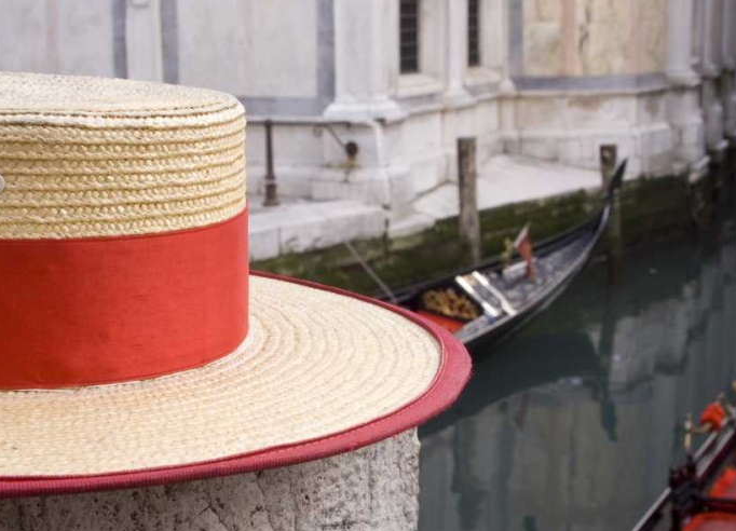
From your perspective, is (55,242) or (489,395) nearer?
(55,242)

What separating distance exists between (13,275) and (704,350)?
8.70 m

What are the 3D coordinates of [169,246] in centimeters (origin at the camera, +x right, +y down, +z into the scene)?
(-22, -2, 161)

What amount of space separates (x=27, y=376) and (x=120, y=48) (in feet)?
29.2

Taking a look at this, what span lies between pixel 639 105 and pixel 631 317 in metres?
3.10

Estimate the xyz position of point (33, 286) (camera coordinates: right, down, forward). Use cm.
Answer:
(-34, 2, 152)

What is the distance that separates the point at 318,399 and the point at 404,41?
31.2ft

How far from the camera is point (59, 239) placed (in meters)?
1.52

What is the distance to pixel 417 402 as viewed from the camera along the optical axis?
162 cm

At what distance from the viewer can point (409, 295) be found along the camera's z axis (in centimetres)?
846

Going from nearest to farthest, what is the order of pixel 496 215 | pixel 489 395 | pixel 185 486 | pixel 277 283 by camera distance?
1. pixel 185 486
2. pixel 277 283
3. pixel 489 395
4. pixel 496 215

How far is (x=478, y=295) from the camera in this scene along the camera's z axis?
8780mm

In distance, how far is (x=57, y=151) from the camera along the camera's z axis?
150 cm

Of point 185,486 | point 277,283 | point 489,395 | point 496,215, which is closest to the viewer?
point 185,486

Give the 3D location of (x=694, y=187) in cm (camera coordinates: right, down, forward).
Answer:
(302, -72, 1373)

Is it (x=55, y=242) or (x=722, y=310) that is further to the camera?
(x=722, y=310)

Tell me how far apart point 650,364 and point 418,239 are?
1725mm

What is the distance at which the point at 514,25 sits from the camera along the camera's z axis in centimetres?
1287

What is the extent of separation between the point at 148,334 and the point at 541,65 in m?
11.6

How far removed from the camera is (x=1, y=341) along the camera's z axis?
1.52 meters

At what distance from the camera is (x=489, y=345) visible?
868cm

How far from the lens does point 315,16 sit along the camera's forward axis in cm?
982

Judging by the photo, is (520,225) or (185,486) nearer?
(185,486)
